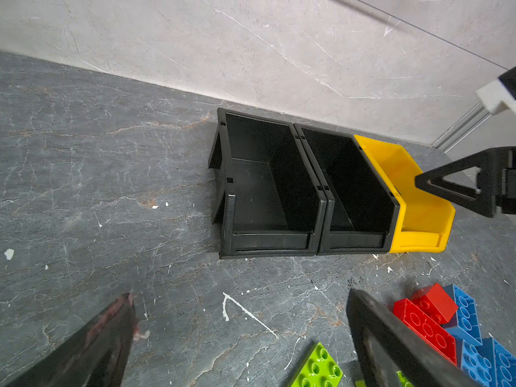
Prompt: Would the fingertips undershoot the blue lego at column 463, row 326 if the gripper advanced 5 in? Answer yes or no.
Response: no

Prompt: How should the gripper move laterally to back off from the green brick at column 320, row 373: to the right or to the left?
Response: left

Prompt: Toward the green brick at column 320, row 373: must the blue brick at column 474, row 364 shift left or right in the frame?
Response: left

Prompt: Looking at this image, would you say the yellow container at column 426, row 212 sits more than 8.2 in from the gripper's fingertips in a direct line? Answer yes or no.
Response: yes

Prompt: I need the green brick at column 320, row 373 at the blue lego at column 463, row 326. Do I move it left or right in the picture?
Response: right

Prompt: With respect to the camera, is the yellow container at column 426, row 212 moved farther or closer when it's brought to the green brick at column 320, row 373?
Response: closer

Prompt: Image question: is the green brick at column 320, row 373 up or down from the yellow container at column 426, row 212?
Response: down

Prompt: Down or up: in the picture, where is the yellow container at column 426, row 212 compared with the blue brick at column 474, row 364?
Response: up

